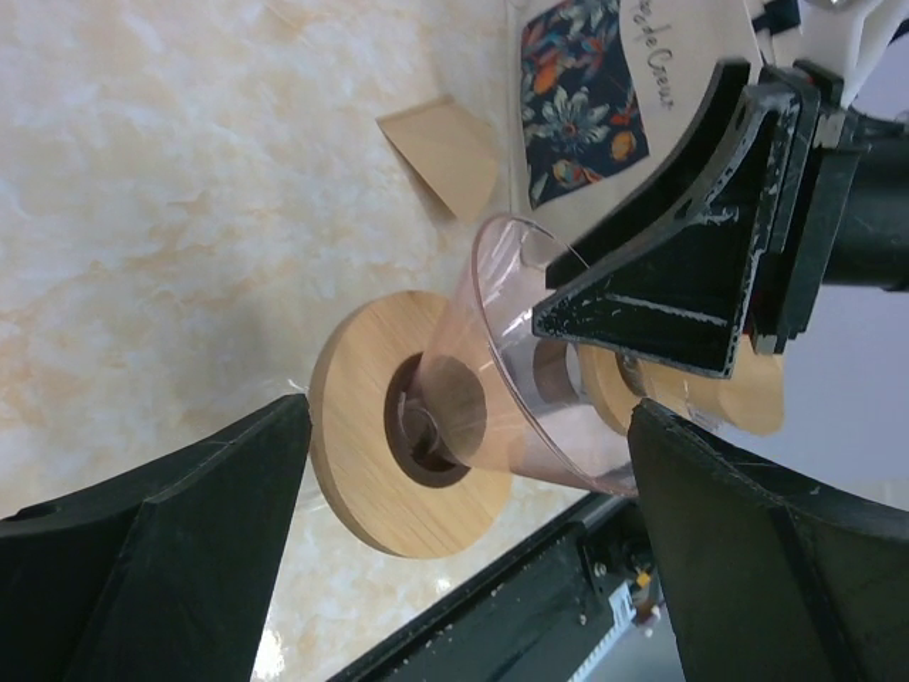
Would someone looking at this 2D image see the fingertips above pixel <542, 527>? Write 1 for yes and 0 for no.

1

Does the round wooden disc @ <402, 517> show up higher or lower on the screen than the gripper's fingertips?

lower

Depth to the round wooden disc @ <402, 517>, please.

227 mm

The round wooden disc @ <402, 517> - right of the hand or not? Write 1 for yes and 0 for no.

0

